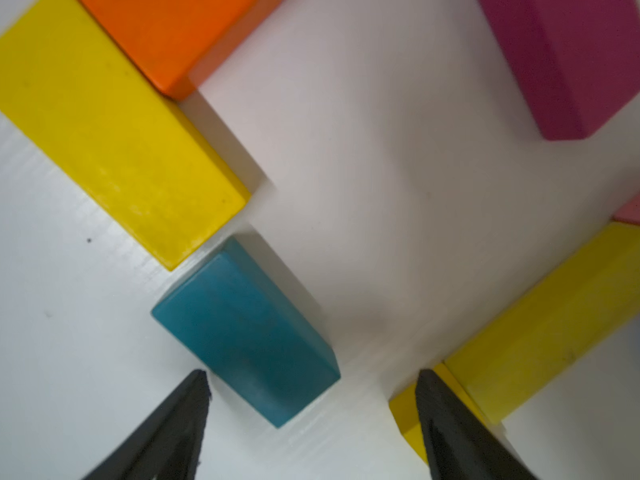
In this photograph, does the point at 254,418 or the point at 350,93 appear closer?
the point at 350,93

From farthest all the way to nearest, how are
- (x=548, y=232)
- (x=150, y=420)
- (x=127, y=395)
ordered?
(x=548, y=232) > (x=127, y=395) > (x=150, y=420)

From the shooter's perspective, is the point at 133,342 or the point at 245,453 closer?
the point at 133,342

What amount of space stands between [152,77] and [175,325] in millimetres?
64

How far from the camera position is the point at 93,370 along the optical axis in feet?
0.293

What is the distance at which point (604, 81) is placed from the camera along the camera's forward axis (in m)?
0.089

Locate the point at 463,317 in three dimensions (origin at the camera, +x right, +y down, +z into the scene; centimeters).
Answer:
(6.1, 3.1, 11.8)

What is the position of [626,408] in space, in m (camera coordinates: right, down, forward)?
(0.170, 0.088, 0.160)

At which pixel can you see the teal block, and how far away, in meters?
(246,323), 0.084 meters

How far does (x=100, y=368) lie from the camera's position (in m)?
0.090

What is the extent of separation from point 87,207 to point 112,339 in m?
0.042

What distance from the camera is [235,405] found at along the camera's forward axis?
10.6 centimetres

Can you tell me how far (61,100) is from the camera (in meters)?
0.060

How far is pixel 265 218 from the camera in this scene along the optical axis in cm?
9.0

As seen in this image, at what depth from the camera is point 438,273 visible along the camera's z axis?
0.360 feet

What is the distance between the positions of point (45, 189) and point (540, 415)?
0.748 ft

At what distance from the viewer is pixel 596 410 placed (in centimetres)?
15.4

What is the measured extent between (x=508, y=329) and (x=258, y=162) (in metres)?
0.116
